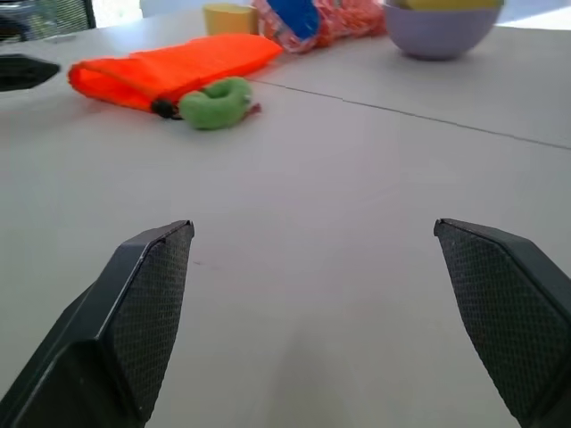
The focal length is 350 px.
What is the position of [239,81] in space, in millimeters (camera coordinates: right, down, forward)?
(-37, -118, 314)

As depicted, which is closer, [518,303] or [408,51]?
[518,303]

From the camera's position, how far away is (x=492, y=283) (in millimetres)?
75

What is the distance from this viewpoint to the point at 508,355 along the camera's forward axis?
69 mm

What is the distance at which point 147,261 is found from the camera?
71 millimetres

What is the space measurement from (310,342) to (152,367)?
6.7 centimetres

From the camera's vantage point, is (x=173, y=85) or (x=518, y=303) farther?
(x=173, y=85)

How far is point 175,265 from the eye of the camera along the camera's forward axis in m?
0.087

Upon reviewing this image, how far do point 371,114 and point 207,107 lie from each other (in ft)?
0.439

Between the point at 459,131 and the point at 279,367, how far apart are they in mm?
221

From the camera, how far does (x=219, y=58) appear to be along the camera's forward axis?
377 millimetres

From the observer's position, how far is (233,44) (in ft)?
1.325

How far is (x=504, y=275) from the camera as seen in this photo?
71 mm

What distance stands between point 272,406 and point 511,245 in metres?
0.080

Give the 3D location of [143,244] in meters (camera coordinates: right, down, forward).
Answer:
(-0.029, 0.007, 0.074)

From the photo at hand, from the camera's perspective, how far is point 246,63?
0.391m

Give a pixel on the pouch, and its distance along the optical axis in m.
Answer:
(169, 67), 0.340 m

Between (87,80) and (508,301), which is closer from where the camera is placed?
(508,301)
